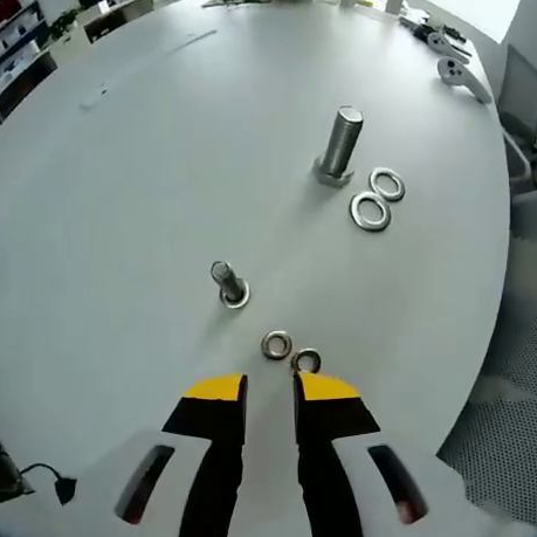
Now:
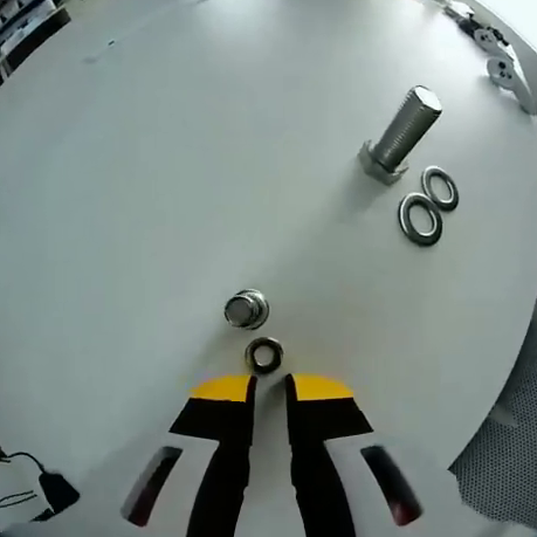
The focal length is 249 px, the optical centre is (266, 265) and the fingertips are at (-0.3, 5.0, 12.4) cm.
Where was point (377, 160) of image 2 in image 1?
[325, 171]
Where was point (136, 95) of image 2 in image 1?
[130, 134]
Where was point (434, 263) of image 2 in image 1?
[388, 246]
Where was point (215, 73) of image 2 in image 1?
[195, 111]
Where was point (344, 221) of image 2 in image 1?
[305, 221]
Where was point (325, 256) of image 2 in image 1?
[293, 250]
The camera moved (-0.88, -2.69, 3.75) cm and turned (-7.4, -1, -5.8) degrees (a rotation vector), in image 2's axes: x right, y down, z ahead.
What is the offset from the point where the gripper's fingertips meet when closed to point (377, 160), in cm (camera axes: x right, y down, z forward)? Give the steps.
Same point in image 1: (325, 171)
Lens distortion: too large to triangulate
Estimated depth ≈ 13.0 cm
Right of the camera ≈ 6.7 cm
Down from the camera ≈ -6.4 cm
From the fingertips = (right, down, depth) - fingertips = (6.7, -6.4, 13.0) - (-0.3, 5.0, 12.4) = (7.0, -11.4, 0.6) cm
Is that point where the fingertips would close? no
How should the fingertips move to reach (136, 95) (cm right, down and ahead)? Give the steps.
Same point in image 1: (130, 134)
Lens distortion: too large to triangulate
Estimated depth ≈ 15.6 cm
Right of the camera ≈ -11.3 cm
Down from the camera ≈ -14.9 cm
From the fingertips = (right, down, depth) - fingertips = (-11.3, -14.9, 15.6) - (-0.3, 5.0, 12.4) = (-11.0, -19.9, 3.2) cm
Is that point where the fingertips would close? no
